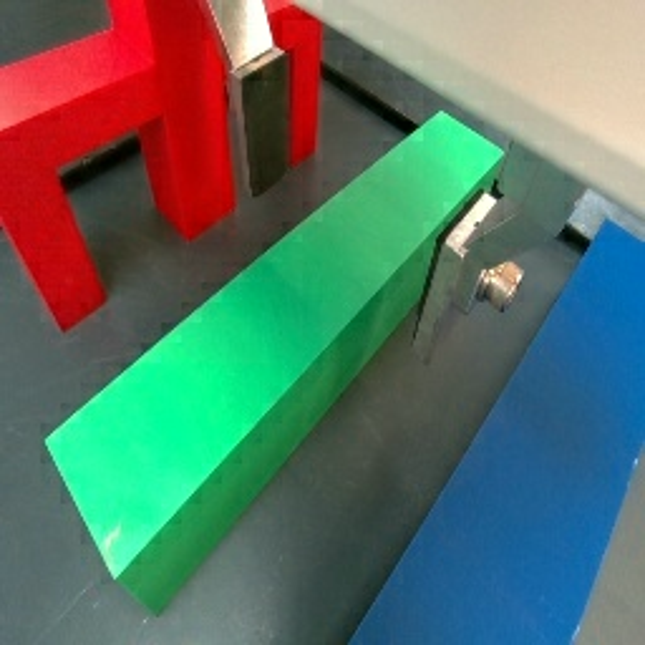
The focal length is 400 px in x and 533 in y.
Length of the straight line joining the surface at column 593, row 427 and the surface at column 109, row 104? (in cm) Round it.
18 cm.
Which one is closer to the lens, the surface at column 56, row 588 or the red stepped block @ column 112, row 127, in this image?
The surface at column 56, row 588.
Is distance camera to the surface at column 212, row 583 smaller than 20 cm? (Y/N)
Y.
